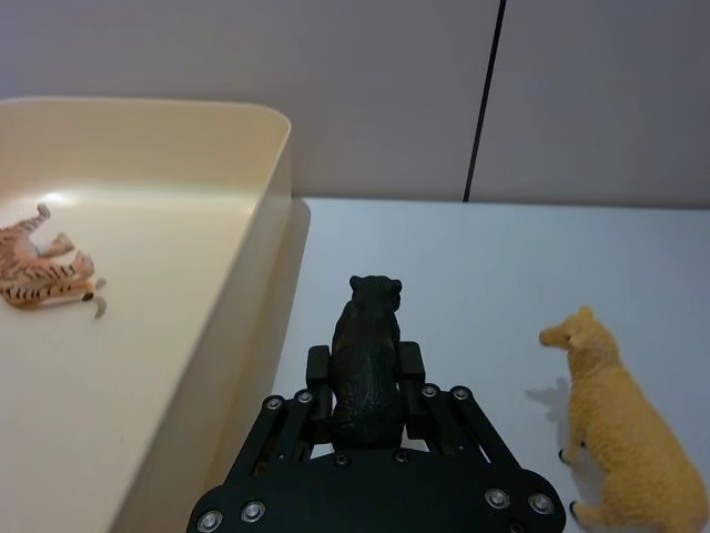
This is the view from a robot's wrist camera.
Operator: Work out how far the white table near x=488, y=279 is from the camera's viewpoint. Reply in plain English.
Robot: The camera is separated from the white table near x=488, y=279 by 320 millimetres.
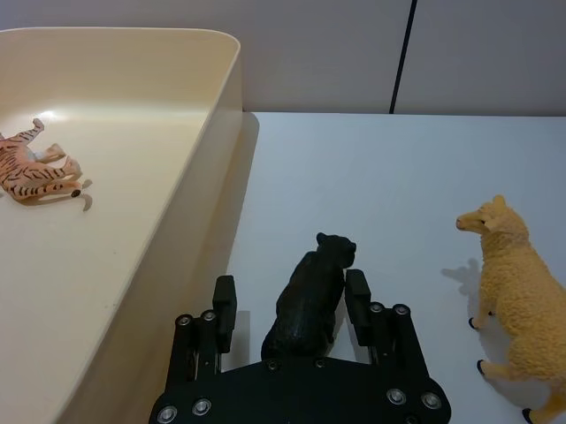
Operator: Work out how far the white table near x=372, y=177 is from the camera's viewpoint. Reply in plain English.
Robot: The camera is separated from the white table near x=372, y=177 by 298 millimetres.
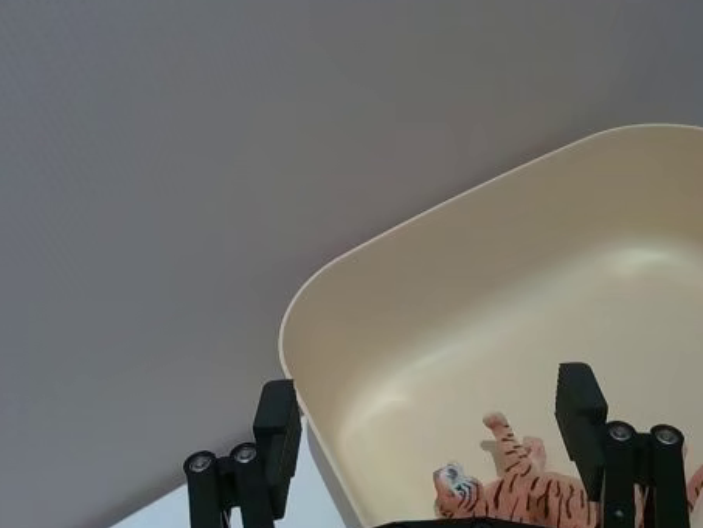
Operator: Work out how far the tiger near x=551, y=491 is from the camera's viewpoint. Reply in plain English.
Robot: The camera is separated from the tiger near x=551, y=491 by 222 millimetres.
